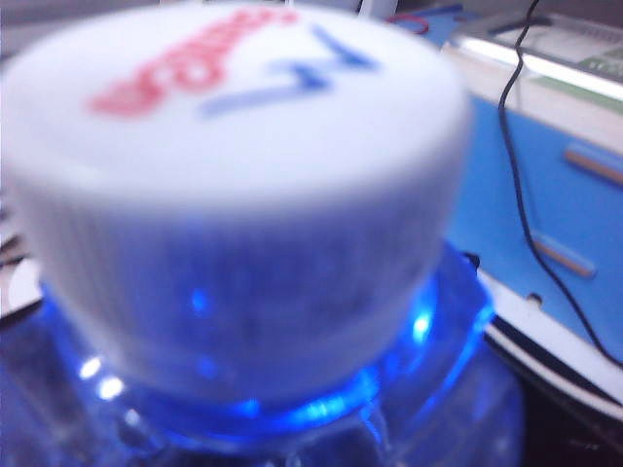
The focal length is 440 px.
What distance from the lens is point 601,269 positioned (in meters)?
0.252

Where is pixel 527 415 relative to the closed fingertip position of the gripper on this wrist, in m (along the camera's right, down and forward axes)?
(0.111, 0.052, 0.121)

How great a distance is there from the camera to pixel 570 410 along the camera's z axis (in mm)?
211

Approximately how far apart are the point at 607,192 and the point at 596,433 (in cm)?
12.0

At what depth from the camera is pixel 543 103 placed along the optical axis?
0.833 feet

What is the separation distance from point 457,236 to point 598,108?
0.395 ft

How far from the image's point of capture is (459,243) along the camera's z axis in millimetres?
326

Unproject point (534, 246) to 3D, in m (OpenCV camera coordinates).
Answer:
(0.136, 0.009, 0.278)

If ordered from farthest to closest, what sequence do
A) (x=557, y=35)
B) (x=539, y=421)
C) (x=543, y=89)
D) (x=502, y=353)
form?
(x=557, y=35), (x=543, y=89), (x=502, y=353), (x=539, y=421)

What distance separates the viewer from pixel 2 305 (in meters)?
0.290

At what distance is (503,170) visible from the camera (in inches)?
10.89

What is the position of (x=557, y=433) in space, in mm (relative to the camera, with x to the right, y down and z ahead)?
(112, 94, 207)

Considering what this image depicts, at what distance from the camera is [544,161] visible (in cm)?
25.5

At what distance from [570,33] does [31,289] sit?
1.418 feet

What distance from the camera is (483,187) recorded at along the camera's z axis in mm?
293

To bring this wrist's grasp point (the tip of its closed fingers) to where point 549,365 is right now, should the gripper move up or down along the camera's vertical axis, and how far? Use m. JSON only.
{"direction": "down", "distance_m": 0.033}

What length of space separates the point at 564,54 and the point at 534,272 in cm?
14.9

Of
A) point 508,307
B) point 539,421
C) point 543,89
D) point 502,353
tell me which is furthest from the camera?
point 508,307

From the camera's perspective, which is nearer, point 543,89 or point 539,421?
point 539,421

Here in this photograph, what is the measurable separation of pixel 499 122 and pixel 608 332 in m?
0.140

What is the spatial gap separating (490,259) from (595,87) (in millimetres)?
122

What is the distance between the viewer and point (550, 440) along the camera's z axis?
20.5cm

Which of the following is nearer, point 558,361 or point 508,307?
point 558,361

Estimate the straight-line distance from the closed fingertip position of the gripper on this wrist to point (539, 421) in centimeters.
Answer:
17.1

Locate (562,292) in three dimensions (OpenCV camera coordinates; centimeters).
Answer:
(15.1, 3.7, 27.5)

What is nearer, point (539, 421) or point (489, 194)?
point (539, 421)
